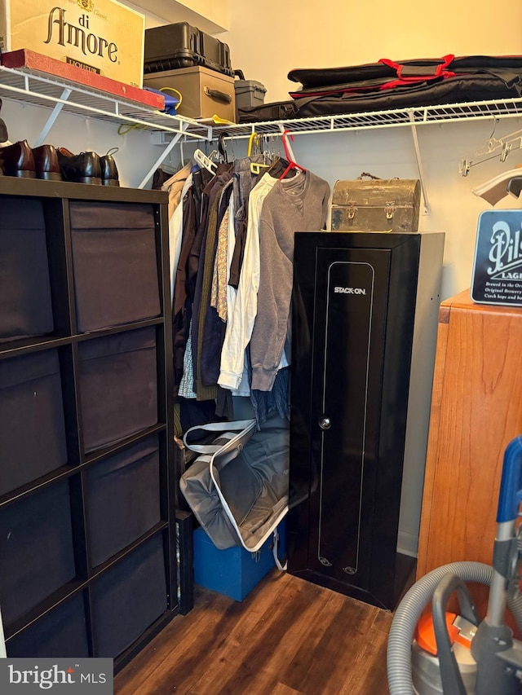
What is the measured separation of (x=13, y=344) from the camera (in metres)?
1.24

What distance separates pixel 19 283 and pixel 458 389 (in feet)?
3.37

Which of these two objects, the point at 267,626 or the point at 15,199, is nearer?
the point at 15,199

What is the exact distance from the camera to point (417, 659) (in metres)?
1.07

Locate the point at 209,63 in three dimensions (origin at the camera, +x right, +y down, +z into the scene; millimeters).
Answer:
(-202, -1109, 2029)

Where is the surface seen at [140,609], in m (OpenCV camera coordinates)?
(-0.40, 0.87, 1.72)

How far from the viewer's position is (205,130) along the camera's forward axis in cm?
221

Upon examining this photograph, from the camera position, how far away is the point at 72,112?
185cm

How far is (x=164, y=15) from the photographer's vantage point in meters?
2.17

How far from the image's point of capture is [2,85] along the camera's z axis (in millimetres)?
1394

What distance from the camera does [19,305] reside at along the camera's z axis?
1.26 meters

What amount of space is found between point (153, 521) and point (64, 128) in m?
1.42

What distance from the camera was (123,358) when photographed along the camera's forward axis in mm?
1558

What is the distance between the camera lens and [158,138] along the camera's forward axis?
7.47 feet

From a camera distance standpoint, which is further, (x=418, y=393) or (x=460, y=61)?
(x=418, y=393)

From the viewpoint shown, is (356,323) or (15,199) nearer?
(15,199)

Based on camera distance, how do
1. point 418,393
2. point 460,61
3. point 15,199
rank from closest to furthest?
point 15,199, point 460,61, point 418,393

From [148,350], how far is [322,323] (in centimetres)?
63

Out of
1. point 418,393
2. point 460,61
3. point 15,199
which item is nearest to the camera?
point 15,199

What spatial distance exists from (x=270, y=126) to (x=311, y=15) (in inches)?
21.7

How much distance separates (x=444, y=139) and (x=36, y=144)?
151 centimetres

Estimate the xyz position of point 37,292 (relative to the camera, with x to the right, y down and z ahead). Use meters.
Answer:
(-0.56, -0.14, 1.30)

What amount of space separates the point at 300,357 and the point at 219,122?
0.96 metres
